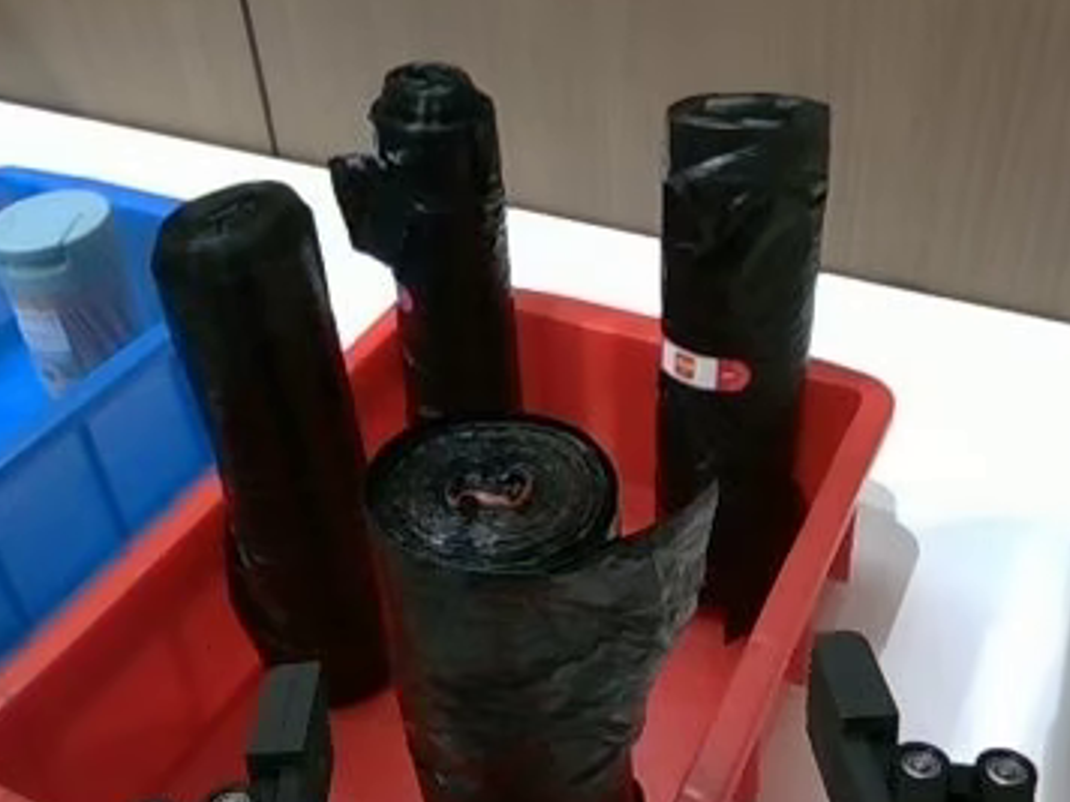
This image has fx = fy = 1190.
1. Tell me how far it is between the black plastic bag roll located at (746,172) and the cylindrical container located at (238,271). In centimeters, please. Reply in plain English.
The estimated distance from the cylindrical container located at (238,271) to the black plastic bag roll located at (746,172) is 13.4 centimeters.
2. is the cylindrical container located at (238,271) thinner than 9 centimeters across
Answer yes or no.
Yes.
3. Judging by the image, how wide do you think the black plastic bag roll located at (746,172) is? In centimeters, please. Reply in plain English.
The black plastic bag roll located at (746,172) is roughly 4.2 centimeters across.
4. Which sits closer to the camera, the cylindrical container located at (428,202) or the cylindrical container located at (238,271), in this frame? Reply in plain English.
Checking the cylindrical container located at (428,202) against the cylindrical container located at (238,271), the one with less depth is the cylindrical container located at (238,271).
